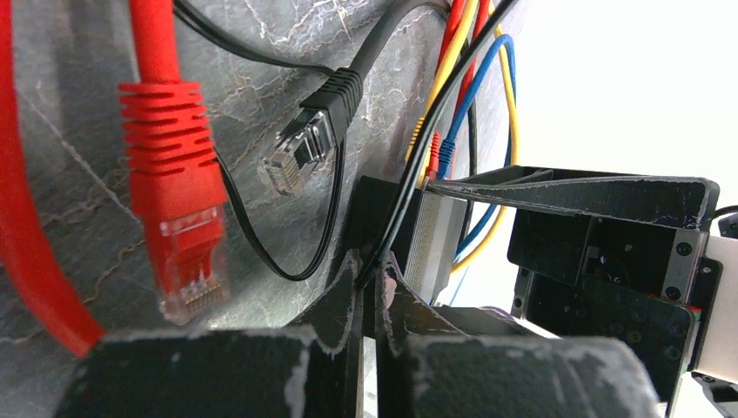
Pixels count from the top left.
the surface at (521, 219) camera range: 23.4 cm
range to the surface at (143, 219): 6.9 cm
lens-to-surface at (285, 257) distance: 13.0 cm
